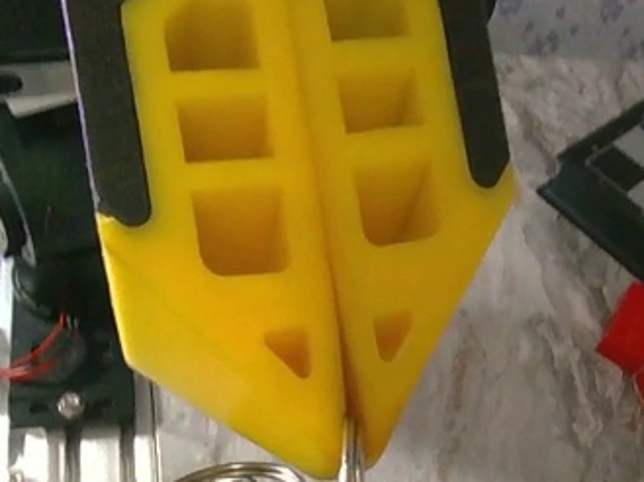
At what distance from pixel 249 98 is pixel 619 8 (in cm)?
81.2

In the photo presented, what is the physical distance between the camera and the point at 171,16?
92 millimetres

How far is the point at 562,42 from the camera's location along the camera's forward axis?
825 millimetres

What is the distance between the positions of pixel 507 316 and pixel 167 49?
47.9 cm

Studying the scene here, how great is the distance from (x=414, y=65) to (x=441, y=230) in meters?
0.021

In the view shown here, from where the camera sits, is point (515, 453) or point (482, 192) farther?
point (515, 453)

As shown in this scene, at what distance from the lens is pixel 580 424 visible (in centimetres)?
49.3

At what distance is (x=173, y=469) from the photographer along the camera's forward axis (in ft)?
1.395

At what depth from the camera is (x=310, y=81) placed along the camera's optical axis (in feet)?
0.306

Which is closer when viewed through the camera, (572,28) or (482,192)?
(482,192)

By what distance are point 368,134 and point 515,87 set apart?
0.661 meters

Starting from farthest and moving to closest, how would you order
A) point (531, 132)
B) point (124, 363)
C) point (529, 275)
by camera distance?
point (531, 132) > point (529, 275) > point (124, 363)

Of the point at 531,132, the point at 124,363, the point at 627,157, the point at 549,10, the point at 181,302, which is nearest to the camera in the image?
the point at 181,302

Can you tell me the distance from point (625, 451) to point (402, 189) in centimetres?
45.5

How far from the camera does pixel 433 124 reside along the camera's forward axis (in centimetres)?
9.5

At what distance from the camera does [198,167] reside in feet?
0.288

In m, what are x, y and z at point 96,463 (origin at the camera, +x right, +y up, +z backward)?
(-0.126, -0.125, -0.421)

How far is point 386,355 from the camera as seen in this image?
0.089m

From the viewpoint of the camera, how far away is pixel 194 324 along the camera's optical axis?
0.084m

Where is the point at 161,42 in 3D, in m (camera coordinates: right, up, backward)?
(-0.018, 0.023, -0.090)

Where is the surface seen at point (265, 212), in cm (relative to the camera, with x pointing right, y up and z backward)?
(-0.7, 0.3, -9.1)
